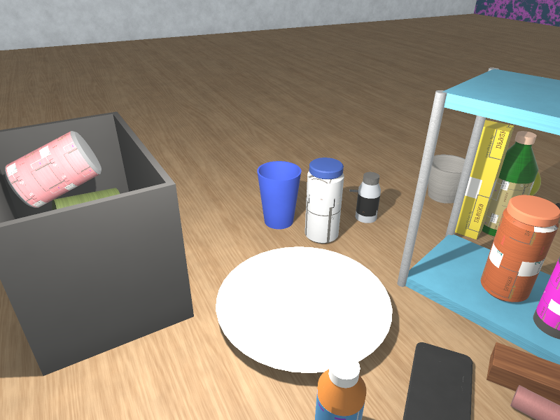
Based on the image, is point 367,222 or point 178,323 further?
point 367,222

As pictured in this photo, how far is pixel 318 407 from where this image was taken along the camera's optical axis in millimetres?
443

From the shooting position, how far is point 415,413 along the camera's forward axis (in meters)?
0.49

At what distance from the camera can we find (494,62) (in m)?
2.01

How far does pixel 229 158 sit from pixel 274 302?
1.745 feet

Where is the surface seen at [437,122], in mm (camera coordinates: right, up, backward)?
(199, 111, -535)

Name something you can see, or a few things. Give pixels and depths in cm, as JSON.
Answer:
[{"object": "jar", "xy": [520, 247], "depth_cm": 57.4}, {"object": "cup", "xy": [444, 180], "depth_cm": 86.8}, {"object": "bottle", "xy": [368, 198], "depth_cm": 80.7}]

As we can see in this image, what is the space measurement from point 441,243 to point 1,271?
0.65 metres

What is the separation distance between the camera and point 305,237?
2.601ft

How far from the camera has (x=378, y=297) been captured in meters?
0.63

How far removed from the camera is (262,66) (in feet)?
6.26

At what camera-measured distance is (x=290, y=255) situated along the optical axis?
71.7cm

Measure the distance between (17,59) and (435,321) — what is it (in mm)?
2178

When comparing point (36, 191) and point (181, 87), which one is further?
point (181, 87)

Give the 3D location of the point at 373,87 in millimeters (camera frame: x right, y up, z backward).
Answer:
(362, 475, -1646)

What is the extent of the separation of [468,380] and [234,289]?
1.111 ft

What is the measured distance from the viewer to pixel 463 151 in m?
1.13

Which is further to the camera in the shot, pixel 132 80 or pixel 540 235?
pixel 132 80
